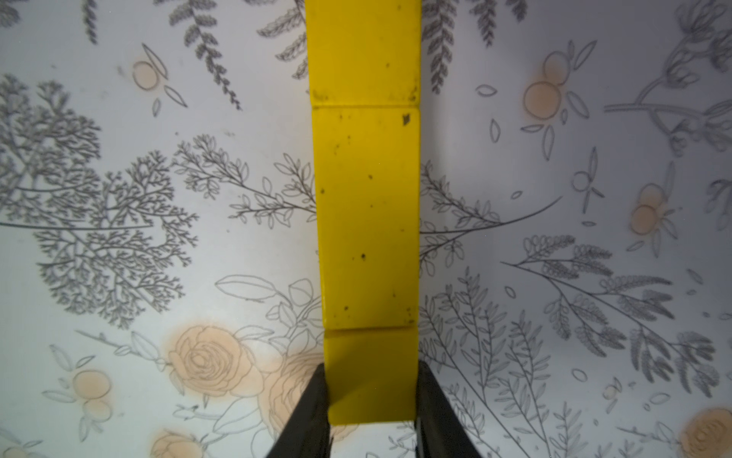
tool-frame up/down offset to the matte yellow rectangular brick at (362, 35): up: 10.0cm
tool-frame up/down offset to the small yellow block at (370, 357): up: 1.9cm
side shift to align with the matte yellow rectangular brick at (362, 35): left: 0.3cm
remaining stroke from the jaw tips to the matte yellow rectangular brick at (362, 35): 1.8cm
